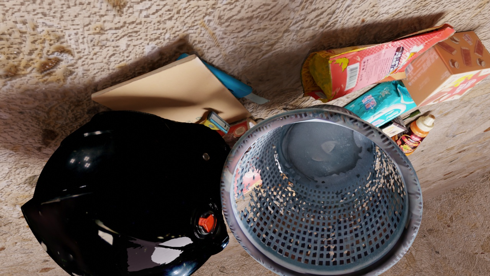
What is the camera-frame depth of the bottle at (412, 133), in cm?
92.9
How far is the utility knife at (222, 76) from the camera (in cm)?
50.3
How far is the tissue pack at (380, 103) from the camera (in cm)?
69.4
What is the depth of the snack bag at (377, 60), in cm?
52.8
